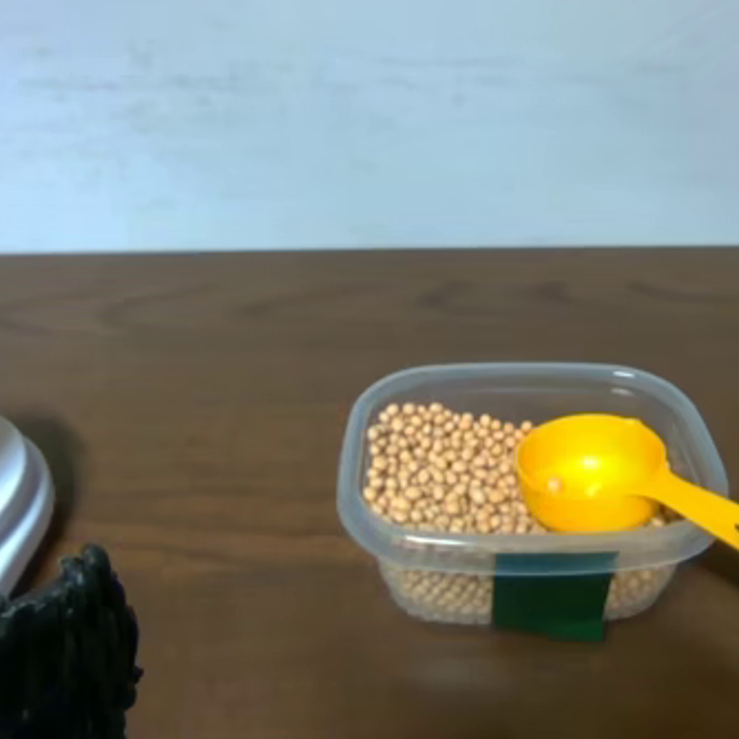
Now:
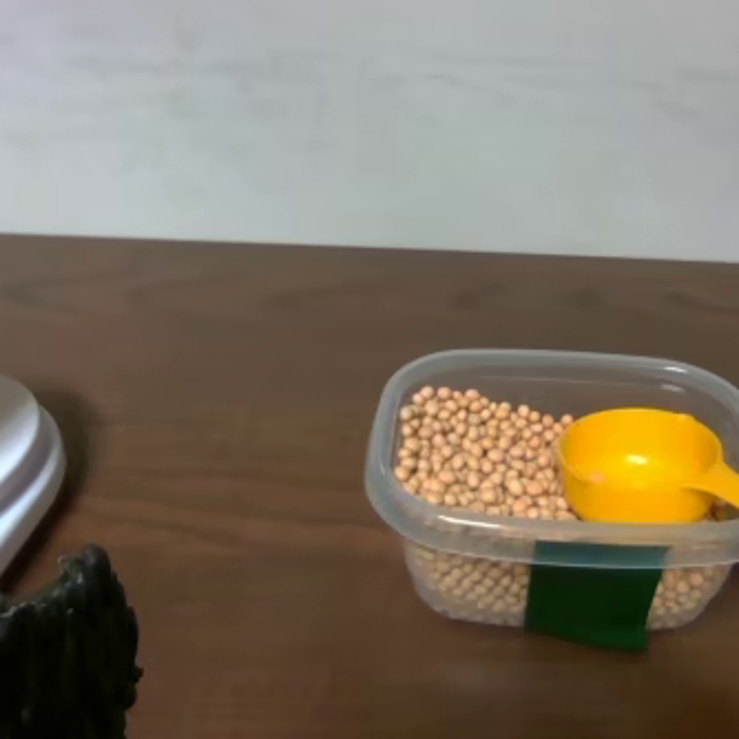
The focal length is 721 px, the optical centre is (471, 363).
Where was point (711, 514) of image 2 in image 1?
[657, 514]
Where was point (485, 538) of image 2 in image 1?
[449, 554]
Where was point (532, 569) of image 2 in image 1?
[493, 578]
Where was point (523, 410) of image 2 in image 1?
[485, 419]
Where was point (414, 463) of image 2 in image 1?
[382, 482]
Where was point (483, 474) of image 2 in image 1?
[448, 486]
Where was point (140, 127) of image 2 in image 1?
[101, 143]
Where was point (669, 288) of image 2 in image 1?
[629, 276]
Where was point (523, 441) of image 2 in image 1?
[485, 450]
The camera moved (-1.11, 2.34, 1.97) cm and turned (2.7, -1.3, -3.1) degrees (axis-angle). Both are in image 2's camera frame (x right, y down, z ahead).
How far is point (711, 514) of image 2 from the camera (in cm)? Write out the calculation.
Same point in image 1: (657, 514)
Lens distortion: small
With the camera's turn undone = (657, 514) rotated by (-2.7, 1.3, 3.1) degrees = (667, 561)
Parallax in y = 561 - 514 = 47 px
Pixels from centre = 561 - 363 = 198 px
Depth = (focal length * move down - pixels from centre * move ahead) / parallax = (721 * 2.34 - 198 * 1.97) / 47 = (1687.14 - 390.06) / 47 = 1297.08 / 47 = 27.6 cm
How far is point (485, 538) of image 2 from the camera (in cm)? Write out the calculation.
Same point in image 1: (449, 554)
Lens distortion: small
With the camera's turn undone = (449, 554) rotated by (-2.7, 1.3, 3.1) degrees = (454, 590)
Parallax in y = 590 - 538 = 52 px
Pixels from centre = 590 - 363 = 227 px
Depth = (focal length * move down - pixels from centre * move ahead) / parallax = (721 * 2.34 - 227 * 1.97) / 52 = (1687.14 - 447.19) / 52 = 1239.95 / 52 = 23.8 cm
